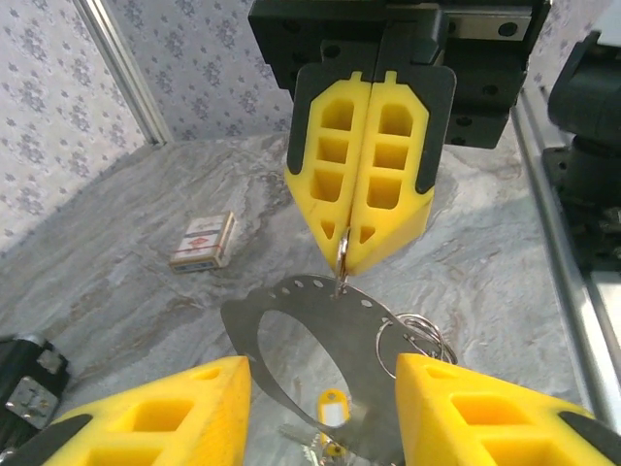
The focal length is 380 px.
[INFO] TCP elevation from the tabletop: 189 millimeters
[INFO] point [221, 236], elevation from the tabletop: 18 millimeters
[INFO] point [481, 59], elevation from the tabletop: 223 millimeters
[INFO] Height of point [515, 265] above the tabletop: 0 millimeters
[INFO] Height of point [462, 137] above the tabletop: 188 millimeters
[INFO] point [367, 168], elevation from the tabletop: 209 millimeters
